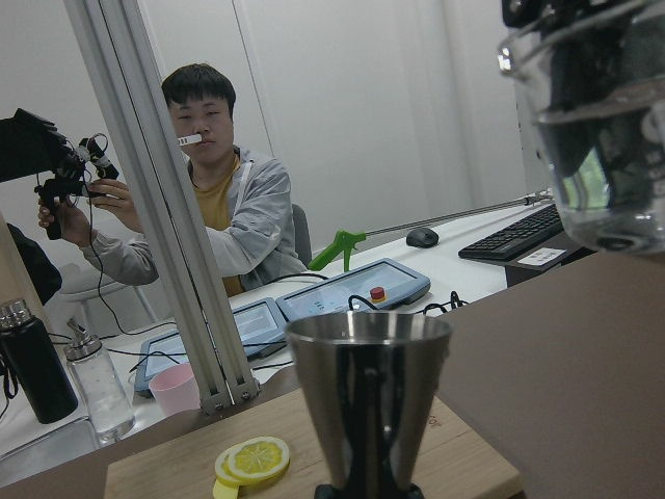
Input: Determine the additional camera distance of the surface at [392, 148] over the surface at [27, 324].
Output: 1.90 m
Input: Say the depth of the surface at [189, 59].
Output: 2.28 m
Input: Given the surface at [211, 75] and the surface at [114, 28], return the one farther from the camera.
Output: the surface at [211, 75]
